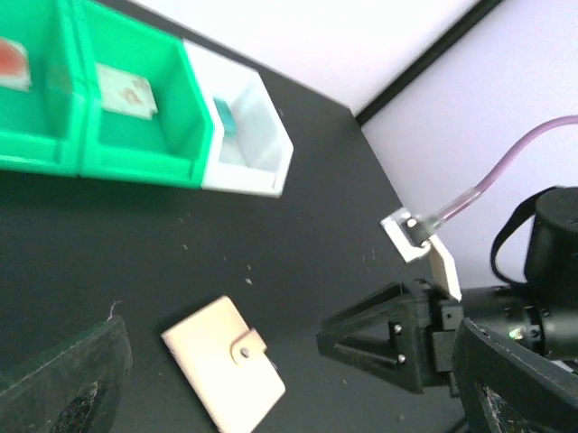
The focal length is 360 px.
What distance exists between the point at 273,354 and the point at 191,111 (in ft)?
0.883

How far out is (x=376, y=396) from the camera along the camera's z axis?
421mm

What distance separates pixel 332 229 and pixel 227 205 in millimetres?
191

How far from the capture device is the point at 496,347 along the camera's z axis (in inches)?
2.98

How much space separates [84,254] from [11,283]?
0.054m

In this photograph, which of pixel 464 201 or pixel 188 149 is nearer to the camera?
pixel 464 201

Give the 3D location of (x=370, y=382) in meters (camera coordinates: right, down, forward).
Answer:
(0.098, 0.198, 0.426)

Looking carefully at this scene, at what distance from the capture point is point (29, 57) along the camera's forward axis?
1.153 ft

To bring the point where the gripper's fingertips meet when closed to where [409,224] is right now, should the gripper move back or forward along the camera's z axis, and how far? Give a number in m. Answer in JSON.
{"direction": "forward", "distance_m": 0.162}

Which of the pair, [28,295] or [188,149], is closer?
[28,295]

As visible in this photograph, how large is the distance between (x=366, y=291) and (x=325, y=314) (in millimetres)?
105

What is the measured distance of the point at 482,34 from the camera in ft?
2.529

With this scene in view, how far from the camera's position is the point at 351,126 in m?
0.862

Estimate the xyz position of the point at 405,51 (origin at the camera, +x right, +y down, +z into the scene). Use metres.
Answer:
(0.276, -0.401, 0.843)

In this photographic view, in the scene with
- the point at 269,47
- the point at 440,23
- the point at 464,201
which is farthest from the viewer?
the point at 440,23

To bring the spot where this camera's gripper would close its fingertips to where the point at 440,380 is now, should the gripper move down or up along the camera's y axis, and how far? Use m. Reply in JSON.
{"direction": "down", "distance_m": 0.074}

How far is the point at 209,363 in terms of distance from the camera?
0.293 meters

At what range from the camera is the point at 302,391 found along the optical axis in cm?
35.8

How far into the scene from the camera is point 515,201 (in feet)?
2.312

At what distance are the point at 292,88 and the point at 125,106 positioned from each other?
43.1 centimetres

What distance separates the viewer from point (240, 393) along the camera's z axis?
0.300 meters

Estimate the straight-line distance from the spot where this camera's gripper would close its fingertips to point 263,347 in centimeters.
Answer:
26.2

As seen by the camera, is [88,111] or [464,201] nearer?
[464,201]

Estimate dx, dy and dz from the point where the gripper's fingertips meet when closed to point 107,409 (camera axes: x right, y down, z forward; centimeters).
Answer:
(-4.5, 1.3, -1.1)

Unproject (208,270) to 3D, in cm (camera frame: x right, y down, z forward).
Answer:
(-8.4, 5.2, 36.4)

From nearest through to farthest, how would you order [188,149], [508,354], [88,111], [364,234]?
[508,354], [88,111], [188,149], [364,234]

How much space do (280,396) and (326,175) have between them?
395 millimetres
